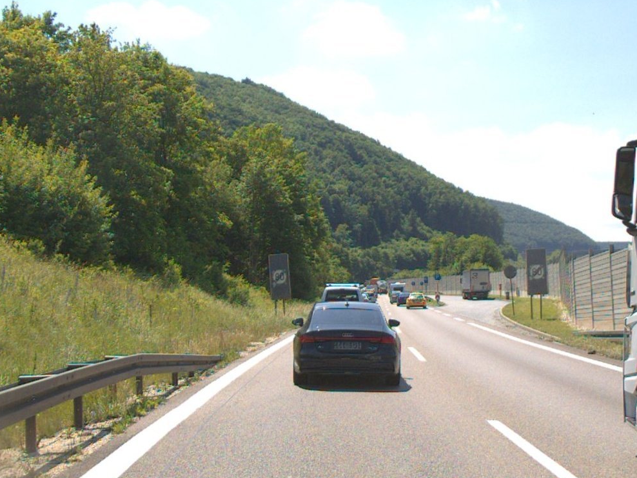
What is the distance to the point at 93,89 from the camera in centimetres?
5322

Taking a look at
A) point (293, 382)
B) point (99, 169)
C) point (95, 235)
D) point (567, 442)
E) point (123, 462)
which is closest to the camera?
point (123, 462)

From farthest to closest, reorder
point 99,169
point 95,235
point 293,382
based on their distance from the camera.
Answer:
1. point 99,169
2. point 95,235
3. point 293,382

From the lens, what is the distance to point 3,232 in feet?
132

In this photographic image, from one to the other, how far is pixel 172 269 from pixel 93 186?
9433 mm

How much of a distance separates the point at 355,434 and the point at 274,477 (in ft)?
9.16

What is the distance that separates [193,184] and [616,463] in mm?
52472

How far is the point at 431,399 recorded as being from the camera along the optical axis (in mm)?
15578

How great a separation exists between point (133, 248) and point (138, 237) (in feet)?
1.73

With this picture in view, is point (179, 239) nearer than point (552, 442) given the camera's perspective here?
No

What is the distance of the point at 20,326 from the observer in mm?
21980

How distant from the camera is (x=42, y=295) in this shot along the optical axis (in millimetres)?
24220

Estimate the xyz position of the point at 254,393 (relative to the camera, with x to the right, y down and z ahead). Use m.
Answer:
(-1.01, 2.32, 16.33)

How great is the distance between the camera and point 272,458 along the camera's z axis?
9.75 meters

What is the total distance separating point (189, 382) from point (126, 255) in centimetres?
3569

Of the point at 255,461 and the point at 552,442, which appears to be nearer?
the point at 255,461

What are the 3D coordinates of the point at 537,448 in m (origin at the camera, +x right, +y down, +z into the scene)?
(2.26, 2.06, 10.63)

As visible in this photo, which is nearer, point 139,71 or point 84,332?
point 84,332

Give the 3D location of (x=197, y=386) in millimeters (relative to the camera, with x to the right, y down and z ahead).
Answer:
(-2039, 2370, 17478)

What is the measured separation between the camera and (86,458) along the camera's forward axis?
981 centimetres

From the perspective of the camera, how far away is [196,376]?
19.1 meters

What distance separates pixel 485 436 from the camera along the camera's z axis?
11.7m

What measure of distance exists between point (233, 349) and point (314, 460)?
16.9 m
